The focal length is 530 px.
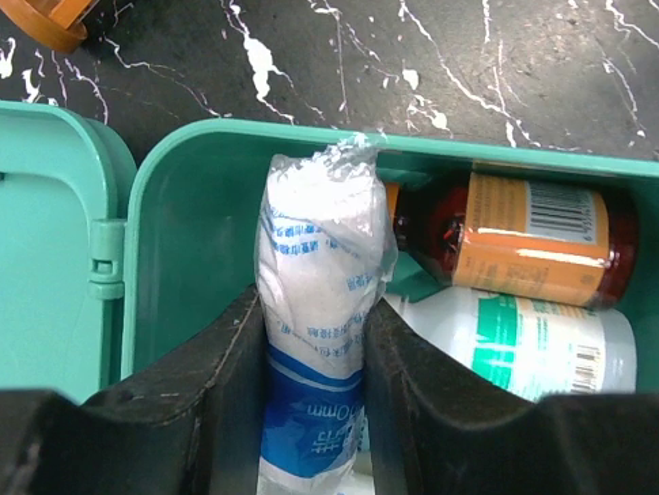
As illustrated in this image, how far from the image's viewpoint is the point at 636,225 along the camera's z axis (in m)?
0.180

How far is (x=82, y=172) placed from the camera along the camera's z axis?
143 millimetres

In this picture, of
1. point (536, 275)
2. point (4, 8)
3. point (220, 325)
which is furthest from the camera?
point (4, 8)

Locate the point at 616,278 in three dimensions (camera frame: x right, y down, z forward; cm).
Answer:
(9.7, 1.0, 18.0)

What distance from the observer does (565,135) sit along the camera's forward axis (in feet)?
0.718

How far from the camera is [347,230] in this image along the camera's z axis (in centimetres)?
11.5

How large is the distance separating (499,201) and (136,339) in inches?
4.95

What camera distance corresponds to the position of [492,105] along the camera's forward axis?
22.3 centimetres

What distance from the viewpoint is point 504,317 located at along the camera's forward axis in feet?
0.639

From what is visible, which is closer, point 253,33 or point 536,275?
point 536,275

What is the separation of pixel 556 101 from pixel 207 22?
15.7cm

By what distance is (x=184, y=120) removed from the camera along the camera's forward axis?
0.819 ft

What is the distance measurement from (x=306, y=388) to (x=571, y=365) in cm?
10.9

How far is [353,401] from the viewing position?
0.434 ft

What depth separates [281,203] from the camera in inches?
4.51

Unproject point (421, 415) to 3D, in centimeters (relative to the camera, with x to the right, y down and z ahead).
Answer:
(1.2, 2.1, 6.7)

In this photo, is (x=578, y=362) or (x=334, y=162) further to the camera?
(x=578, y=362)

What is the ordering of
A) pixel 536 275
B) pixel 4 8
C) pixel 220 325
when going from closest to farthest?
pixel 220 325, pixel 536 275, pixel 4 8

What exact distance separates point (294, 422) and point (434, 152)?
7.1 cm

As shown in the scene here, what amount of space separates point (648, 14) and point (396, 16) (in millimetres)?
99

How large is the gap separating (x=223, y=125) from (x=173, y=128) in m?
0.147

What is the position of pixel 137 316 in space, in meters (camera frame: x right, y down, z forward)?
(-0.047, 0.017, 0.129)
